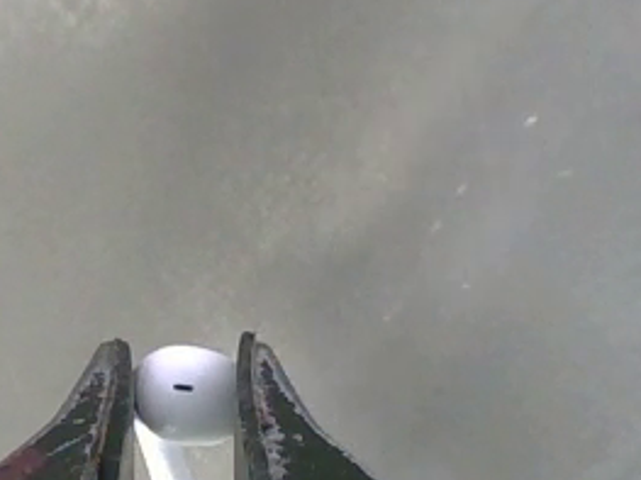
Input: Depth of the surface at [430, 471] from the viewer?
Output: Relative to the camera, the surface at [430, 471] sits at a depth of 0.204 metres.
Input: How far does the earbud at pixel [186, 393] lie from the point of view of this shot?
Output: Relative to the camera, the earbud at pixel [186, 393] sits at a depth of 0.141 metres.
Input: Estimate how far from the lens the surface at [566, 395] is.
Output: The depth of the surface at [566, 395] is 0.198 metres.
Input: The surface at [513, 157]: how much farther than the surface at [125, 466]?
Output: The extra depth of the surface at [513, 157] over the surface at [125, 466] is 0.103 metres.
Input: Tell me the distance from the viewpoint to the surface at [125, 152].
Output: The surface at [125, 152] lies at roughly 0.211 metres from the camera.
